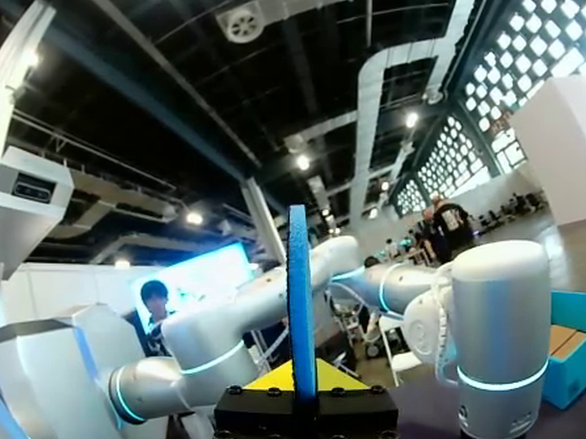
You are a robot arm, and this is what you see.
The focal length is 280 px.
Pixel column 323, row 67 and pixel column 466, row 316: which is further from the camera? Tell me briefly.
Looks like pixel column 323, row 67.
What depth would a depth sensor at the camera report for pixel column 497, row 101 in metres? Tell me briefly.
Depth: 5.09 m.
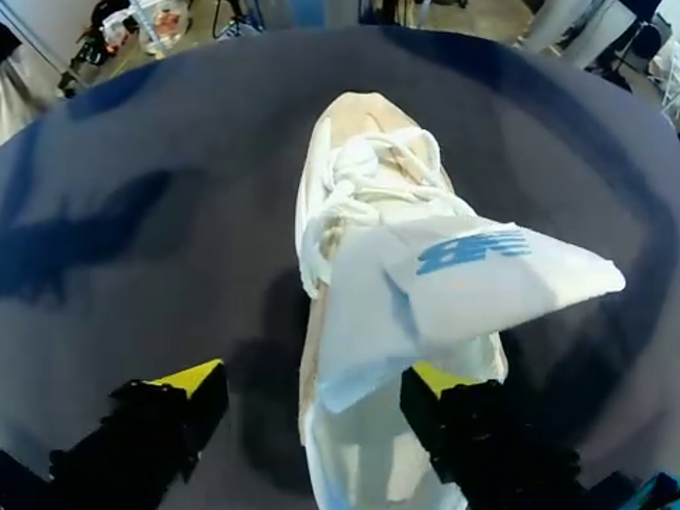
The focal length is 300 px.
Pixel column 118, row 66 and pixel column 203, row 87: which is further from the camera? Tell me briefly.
Looks like pixel column 118, row 66.
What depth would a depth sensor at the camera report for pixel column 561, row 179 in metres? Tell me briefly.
Depth: 0.23 m.
